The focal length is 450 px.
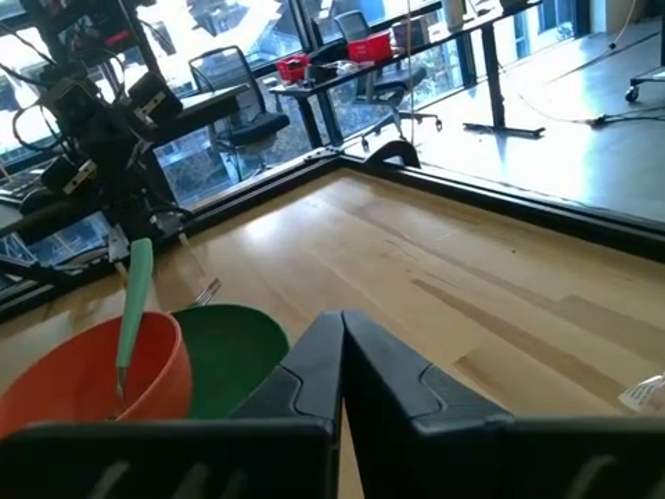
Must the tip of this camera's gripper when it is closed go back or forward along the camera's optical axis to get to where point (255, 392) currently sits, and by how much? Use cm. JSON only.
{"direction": "back", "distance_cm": 4.5}

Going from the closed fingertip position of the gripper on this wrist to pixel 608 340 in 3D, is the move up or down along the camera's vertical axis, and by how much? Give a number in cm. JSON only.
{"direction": "down", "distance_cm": 4.2}

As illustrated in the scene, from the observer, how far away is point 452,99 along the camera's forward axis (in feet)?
14.416

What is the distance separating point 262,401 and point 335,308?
0.377 m

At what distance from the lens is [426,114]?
394.0 centimetres

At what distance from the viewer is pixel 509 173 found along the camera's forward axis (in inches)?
109.15

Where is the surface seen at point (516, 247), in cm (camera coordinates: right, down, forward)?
(17.5, -0.2, 44.4)

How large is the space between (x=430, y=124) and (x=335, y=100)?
2.937ft

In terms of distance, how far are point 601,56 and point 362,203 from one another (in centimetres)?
470.7

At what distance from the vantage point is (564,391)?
11.41 inches

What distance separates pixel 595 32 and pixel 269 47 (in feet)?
11.630

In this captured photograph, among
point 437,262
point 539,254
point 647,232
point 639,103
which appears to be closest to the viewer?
point 647,232

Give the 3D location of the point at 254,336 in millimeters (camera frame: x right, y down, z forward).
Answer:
(-70, 76, 392)

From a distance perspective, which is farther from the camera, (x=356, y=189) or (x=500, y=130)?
(x=500, y=130)

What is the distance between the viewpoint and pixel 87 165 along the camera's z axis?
0.513 m

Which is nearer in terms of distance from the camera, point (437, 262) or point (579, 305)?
point (579, 305)

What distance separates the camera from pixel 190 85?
345.8 cm

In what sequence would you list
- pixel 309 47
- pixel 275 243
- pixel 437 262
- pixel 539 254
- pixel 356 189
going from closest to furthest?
pixel 539 254
pixel 437 262
pixel 275 243
pixel 356 189
pixel 309 47

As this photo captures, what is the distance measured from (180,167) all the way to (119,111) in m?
3.056

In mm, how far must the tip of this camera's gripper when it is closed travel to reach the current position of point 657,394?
239

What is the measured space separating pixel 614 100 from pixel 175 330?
3767 millimetres

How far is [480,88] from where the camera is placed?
14.639 ft

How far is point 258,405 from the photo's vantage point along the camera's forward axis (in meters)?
0.062

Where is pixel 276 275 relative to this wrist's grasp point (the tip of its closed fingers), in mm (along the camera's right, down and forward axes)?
(-71, 12, 426)

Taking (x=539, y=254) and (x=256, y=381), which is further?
(x=539, y=254)

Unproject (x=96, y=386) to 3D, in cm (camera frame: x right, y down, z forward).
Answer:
(-20.0, 11.5, 36.5)

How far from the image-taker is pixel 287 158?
3.553 meters
